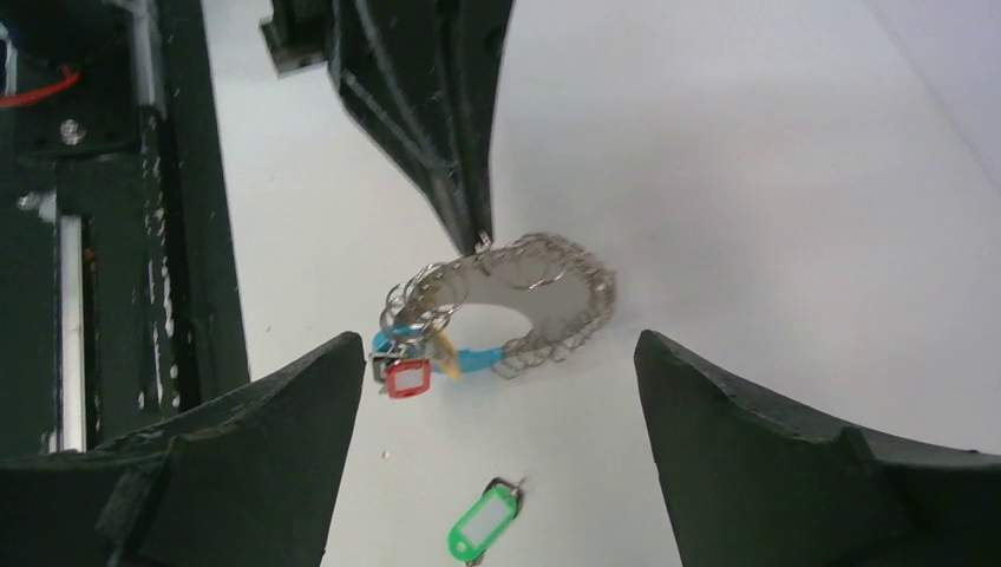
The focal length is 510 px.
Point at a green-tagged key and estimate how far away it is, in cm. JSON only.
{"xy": [484, 521], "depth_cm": 30.4}
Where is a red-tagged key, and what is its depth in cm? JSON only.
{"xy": [409, 378], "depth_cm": 24.2}
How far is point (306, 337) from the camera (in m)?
0.329
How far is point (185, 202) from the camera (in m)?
0.358
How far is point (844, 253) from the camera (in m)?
0.434
